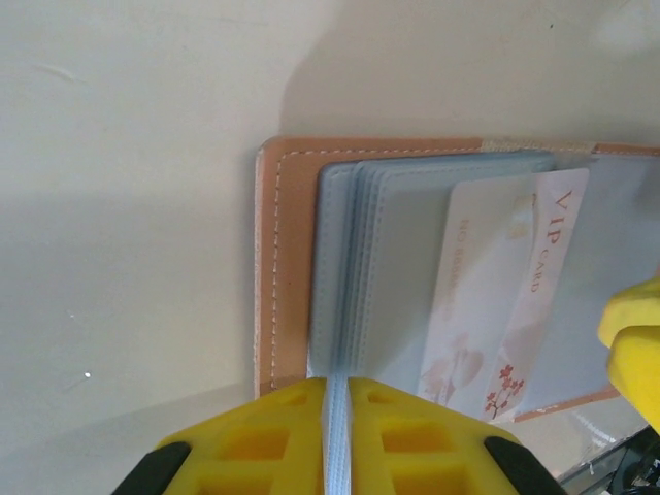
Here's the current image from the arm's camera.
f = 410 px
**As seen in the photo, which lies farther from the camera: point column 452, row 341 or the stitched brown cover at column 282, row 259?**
Point column 452, row 341

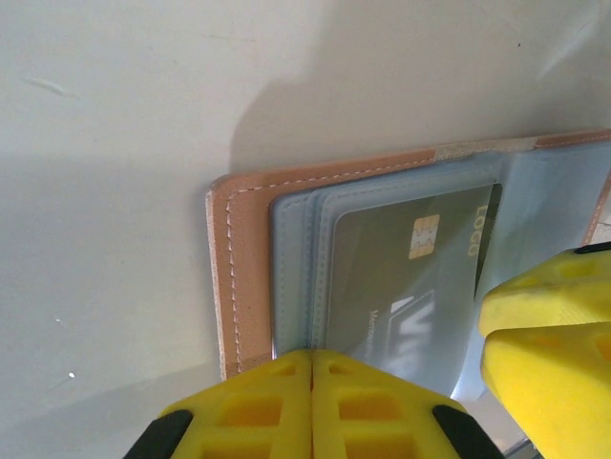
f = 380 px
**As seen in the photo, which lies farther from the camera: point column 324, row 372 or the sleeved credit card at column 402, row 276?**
The sleeved credit card at column 402, row 276

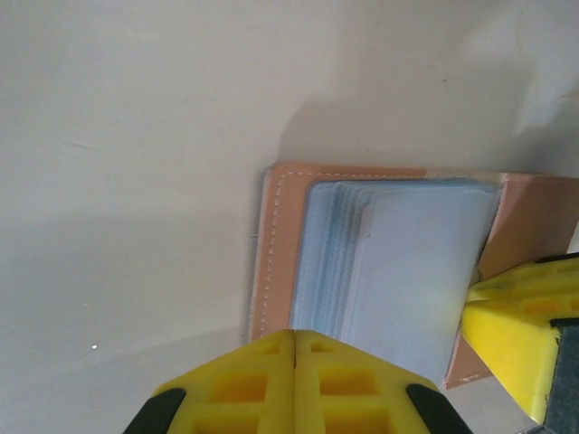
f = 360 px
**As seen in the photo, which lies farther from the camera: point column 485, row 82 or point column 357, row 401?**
Point column 485, row 82

